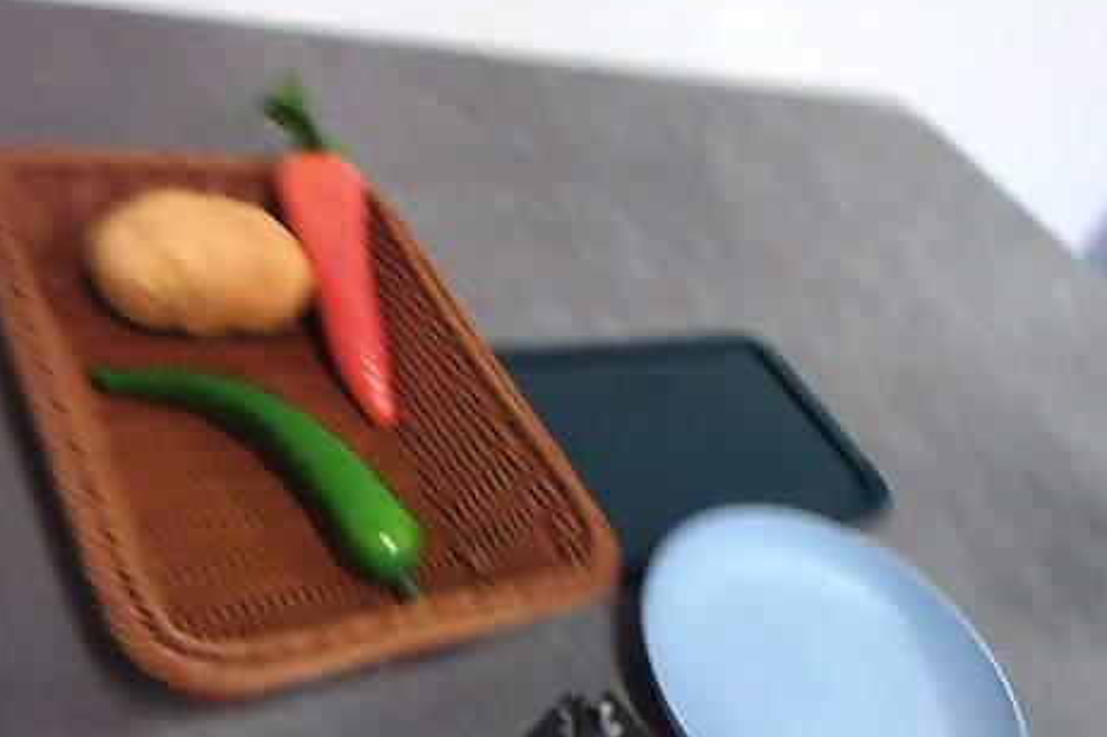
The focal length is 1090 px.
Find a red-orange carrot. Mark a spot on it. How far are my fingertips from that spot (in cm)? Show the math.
Where the fingertips would meet: at (588, 731), depth ≈ 13.3 cm
Red-orange carrot: at (346, 274), depth ≈ 51.1 cm
Ahead = object depth - fingertip depth = 51.1 - 13.3 = 37.8 cm
Right of the fingertips ≈ -11.3 cm
Down from the fingertips ≈ -13.8 cm
Straight-line distance = √(ahead² + right² + down²) = √(37.8² + (-11.3)² + (-13.8)²) = 41.8 cm
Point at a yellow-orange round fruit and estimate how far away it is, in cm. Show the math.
Position in the image: (200, 260)
Edges: (192, 334), (206, 190)
Size in pixels = √((206 - 192)² + (334 - 190)²) = 145 px
Real size ≈ 6.3 cm
Distance from the camera = focal length × real size / size in pixels = 1090 × 6.3 / 145 = 47.4 cm
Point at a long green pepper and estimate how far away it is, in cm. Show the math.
Position in the image: (284, 445)
Edges: (161, 368), (422, 557)
Size in pixels = √((422 - 161)² + (557 - 368)²) = 322 px
Real size ≈ 14.0 cm
Distance from the camera = focal length × real size / size in pixels = 1090 × 14.0 / 322 = 47.4 cm
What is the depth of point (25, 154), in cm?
46.8
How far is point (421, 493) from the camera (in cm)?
49.4
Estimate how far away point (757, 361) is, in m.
0.706
